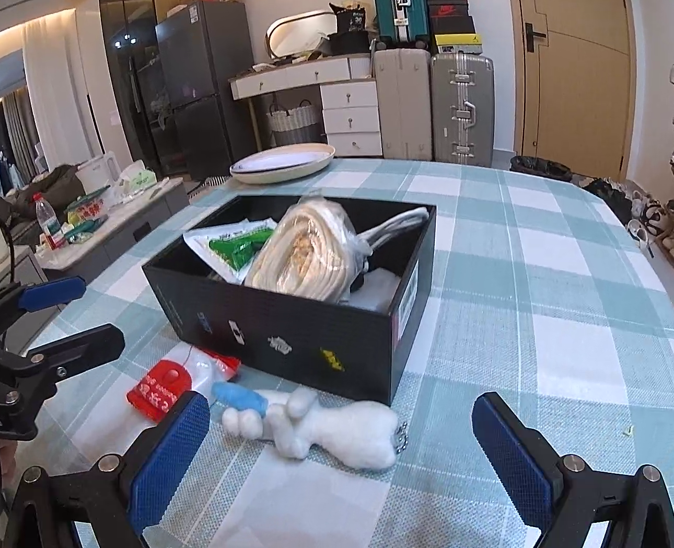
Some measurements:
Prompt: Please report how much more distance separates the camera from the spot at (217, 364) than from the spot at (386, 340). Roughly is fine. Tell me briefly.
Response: Around 51 millimetres deeper.

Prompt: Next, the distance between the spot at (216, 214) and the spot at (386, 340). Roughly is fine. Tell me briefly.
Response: I'd say 190 millimetres.

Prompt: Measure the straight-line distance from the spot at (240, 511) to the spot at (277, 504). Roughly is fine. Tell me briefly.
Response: Roughly 21 millimetres.

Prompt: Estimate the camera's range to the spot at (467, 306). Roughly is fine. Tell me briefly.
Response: 234 millimetres from the camera.

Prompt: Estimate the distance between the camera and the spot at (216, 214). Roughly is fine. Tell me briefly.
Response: The camera is 257 millimetres from the spot at (216, 214).

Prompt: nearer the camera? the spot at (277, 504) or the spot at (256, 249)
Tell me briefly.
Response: Going with the spot at (277, 504).

